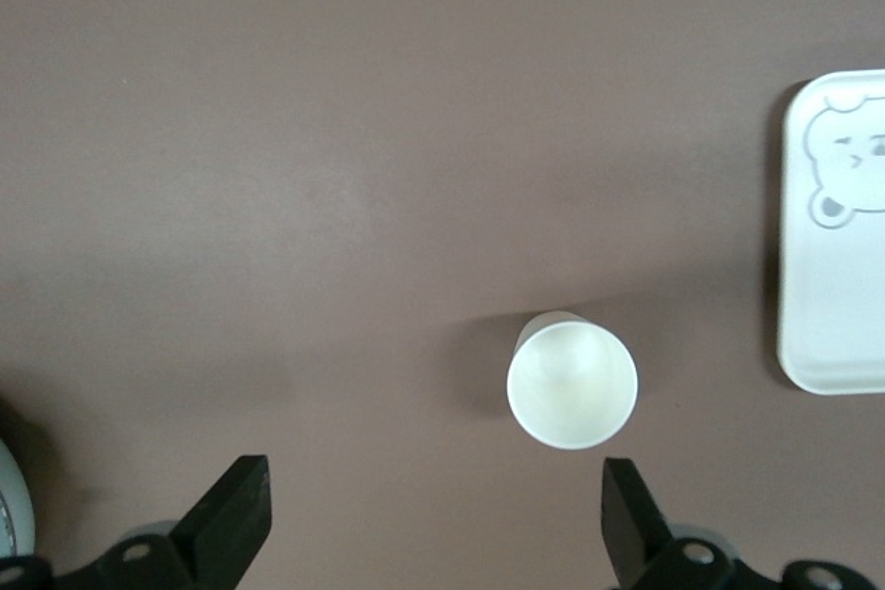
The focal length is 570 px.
How far laterally do the gripper fingers have to travel to be aligned with the tray located at (862, 283)?
[A] 287 millimetres left [B] 287 millimetres right
B
If the hand keeps moving straight where it points, how far until the fingertips are level with the tray located at (862, 283)?
[A] 237 millimetres [B] 97 millimetres [C] 371 millimetres [D] 151 millimetres
A
